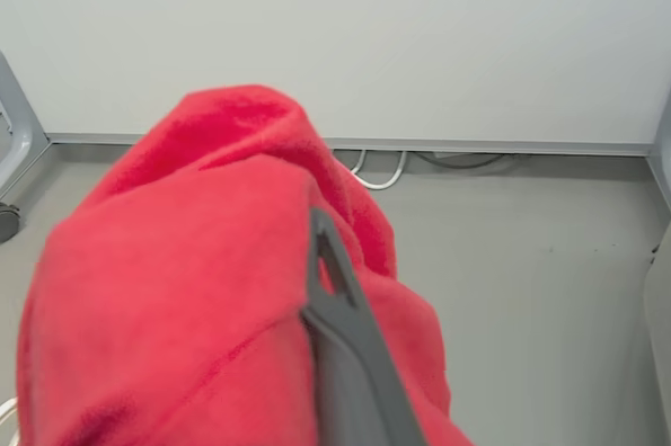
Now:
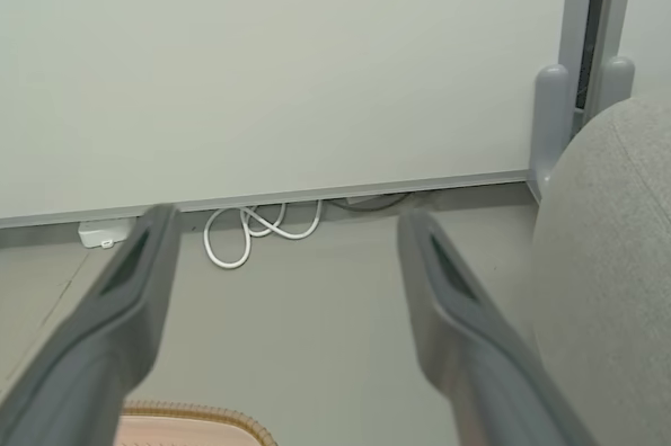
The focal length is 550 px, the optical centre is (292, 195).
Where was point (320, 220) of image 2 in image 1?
[403, 171]
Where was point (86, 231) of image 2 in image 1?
hidden
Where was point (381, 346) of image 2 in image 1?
[460, 319]
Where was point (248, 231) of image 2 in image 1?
hidden
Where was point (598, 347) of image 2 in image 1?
out of view
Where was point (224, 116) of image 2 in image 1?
[317, 50]
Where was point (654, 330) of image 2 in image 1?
out of view
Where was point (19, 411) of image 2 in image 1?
on the gripper
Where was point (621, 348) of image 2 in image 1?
out of view
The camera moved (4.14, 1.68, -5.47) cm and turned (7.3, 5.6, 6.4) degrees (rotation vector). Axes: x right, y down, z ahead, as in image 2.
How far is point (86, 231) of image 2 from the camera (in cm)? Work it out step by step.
Match in image 1: hidden, so can't triangulate
Depth: about 95.5 cm
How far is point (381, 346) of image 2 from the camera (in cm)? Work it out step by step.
Match in image 1: (460, 319)
Lens distortion: small
Corrected for the turn = (460, 319) rotated by (-7.3, -5.6, -6.4) degrees = (424, 374)
Parallax in x = 424 - 381 = 43 px
Pixels from centre = 424 - 292 = 132 px
Depth = (focal length * move right - pixels from centre * move ahead) / parallax = (550 * 4.14 - 132 * (-5.47)) / 43 = (2277 - (-722.04)) / 43 = 2999.04 / 43 = 69.7 cm
